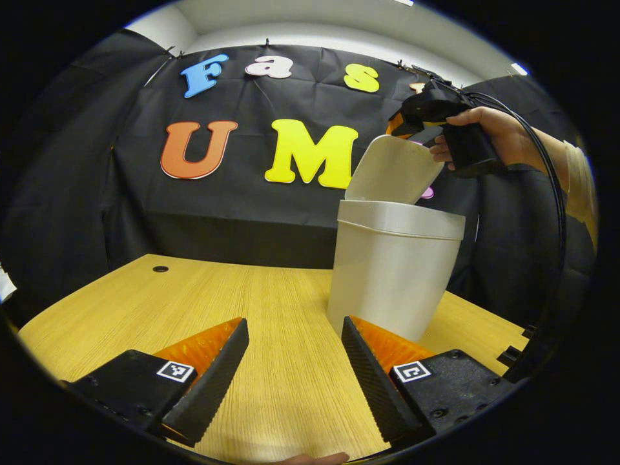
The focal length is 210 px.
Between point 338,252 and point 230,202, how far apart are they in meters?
0.449

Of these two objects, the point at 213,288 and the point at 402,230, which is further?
the point at 213,288

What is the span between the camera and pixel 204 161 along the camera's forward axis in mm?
626

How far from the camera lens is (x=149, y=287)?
0.365 m

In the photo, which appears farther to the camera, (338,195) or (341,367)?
(338,195)

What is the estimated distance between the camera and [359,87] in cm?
71.4

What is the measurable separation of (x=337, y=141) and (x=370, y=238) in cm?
59.4

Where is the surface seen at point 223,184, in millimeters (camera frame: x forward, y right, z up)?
(647, -293, 190)

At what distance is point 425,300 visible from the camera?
27.7cm

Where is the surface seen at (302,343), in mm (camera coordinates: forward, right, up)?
(300, -10, -210)

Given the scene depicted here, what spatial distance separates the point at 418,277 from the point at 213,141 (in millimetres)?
768

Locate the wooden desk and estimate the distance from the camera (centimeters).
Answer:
(198,303), 36.1 centimeters

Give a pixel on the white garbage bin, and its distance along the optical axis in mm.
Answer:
(391, 278), 253 mm

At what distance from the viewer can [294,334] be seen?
32.2 centimetres

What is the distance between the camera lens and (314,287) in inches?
21.49

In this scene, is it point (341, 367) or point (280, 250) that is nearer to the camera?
point (341, 367)

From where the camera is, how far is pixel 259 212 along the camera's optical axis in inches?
26.56

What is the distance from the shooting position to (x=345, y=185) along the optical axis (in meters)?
0.732

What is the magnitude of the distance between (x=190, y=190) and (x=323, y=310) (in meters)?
0.607
